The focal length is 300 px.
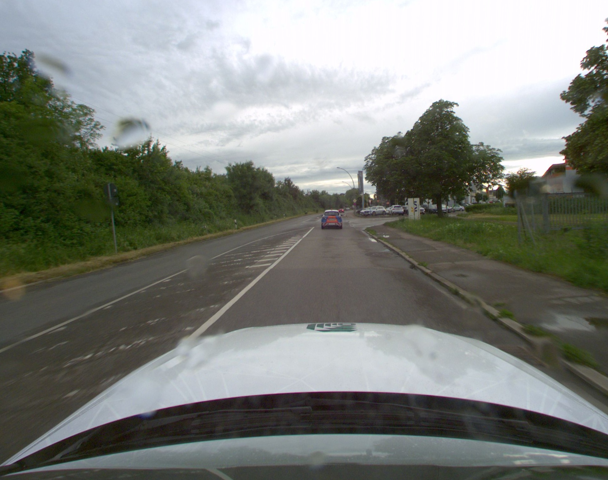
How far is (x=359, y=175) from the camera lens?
209 feet

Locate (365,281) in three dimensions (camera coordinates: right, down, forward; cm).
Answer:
(133, 85, 642)

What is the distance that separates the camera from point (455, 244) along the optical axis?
34.1 ft

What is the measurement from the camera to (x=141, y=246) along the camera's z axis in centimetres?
1637

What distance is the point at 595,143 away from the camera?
1457 centimetres

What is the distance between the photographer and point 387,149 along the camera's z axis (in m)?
26.8

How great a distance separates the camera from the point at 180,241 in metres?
17.5

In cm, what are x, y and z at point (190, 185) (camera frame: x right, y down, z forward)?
(-1193, -576, 3255)

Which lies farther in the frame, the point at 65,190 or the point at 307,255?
the point at 65,190

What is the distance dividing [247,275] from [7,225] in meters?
10.8

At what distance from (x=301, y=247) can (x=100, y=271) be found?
663 centimetres

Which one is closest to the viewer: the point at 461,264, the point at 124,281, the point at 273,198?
the point at 461,264

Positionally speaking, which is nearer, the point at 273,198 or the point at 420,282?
the point at 420,282

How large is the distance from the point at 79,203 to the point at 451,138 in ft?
82.1

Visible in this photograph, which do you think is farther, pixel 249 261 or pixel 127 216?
pixel 127 216

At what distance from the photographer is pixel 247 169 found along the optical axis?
1668 inches

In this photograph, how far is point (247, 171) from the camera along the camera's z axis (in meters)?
40.8

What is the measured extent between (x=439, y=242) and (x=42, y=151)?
67.1 feet

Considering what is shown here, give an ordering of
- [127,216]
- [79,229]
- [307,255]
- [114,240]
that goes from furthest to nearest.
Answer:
[127,216] > [79,229] > [114,240] > [307,255]

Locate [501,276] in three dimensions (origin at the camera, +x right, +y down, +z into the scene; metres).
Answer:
(4.04, 0.73, 5.92)

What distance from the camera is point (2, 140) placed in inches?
620

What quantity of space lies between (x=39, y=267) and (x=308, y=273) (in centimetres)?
973

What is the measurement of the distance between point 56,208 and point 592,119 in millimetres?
26852
